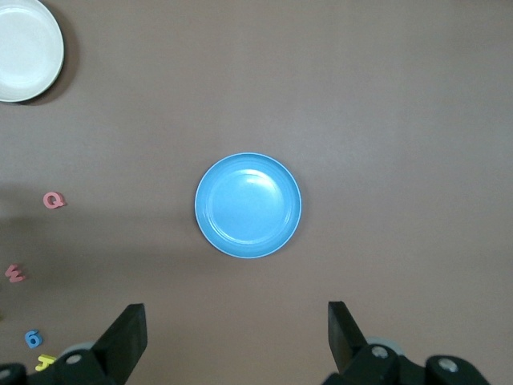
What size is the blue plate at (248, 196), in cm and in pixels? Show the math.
Physical size ≈ 19.7 cm
Edge pixels: (195, 205), (300, 205)
Size in the image = 300 − 195 = 105 px
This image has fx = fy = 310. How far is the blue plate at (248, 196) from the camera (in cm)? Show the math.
Depth = focal length × physical size / size in the image = 310 × 19.7 / 105 = 58.2 cm
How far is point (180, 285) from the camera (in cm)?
60.8
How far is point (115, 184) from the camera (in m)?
0.596
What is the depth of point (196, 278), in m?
0.607
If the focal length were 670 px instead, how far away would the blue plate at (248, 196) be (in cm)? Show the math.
Depth = focal length × physical size / size in the image = 670 × 19.7 / 105 = 125.7 cm
